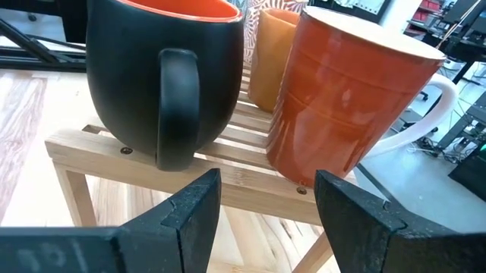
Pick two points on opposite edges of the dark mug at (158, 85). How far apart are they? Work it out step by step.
Physical size: about 9.8 cm
Edges: (89, 85), (239, 85)
Apparent size = 239 - 89 = 150 px
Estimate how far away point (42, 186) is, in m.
0.344
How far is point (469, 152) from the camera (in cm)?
246.4
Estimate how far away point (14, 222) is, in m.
0.299
